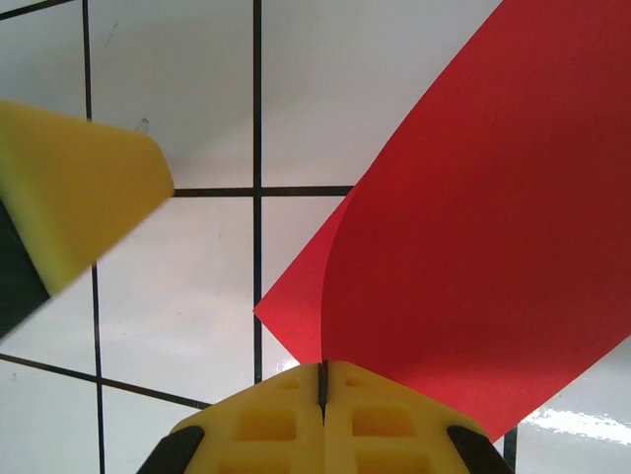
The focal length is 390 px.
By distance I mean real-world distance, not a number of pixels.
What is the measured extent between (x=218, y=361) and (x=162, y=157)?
0.113 m

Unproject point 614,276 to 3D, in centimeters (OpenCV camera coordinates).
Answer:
(9.1, 1.1, 11.7)

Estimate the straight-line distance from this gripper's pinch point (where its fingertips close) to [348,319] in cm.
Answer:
5.3

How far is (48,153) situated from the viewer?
69mm

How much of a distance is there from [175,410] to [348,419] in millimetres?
155

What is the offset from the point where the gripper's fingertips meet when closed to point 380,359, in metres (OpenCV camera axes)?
(0.022, 0.009, 0.051)

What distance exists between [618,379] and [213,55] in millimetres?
192

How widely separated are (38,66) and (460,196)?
0.229 m

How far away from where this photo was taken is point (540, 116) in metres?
0.121

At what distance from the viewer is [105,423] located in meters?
0.211

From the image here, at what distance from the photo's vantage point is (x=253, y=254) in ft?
0.549

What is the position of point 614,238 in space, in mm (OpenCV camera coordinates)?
(91, -1, 116)

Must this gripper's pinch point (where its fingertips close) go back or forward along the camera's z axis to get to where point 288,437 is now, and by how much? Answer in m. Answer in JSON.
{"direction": "back", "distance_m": 0.021}

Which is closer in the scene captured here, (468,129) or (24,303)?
(24,303)

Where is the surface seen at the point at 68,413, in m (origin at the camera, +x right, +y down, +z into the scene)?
(-0.142, 0.099, 0.222)

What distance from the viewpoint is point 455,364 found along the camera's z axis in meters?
0.135

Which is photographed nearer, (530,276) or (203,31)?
(530,276)

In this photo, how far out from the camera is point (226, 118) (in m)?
0.168

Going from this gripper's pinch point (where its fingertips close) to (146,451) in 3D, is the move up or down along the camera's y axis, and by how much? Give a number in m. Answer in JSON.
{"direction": "down", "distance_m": 0.075}

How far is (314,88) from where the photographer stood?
0.498ft

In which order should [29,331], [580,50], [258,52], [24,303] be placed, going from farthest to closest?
[29,331]
[258,52]
[580,50]
[24,303]

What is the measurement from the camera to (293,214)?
6.26 inches

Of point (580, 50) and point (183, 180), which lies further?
point (183, 180)

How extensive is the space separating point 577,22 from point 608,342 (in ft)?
0.321

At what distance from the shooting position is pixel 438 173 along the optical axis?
13.4 centimetres

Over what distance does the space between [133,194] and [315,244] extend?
0.079m

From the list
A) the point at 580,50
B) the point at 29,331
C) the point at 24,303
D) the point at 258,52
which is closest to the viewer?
the point at 24,303
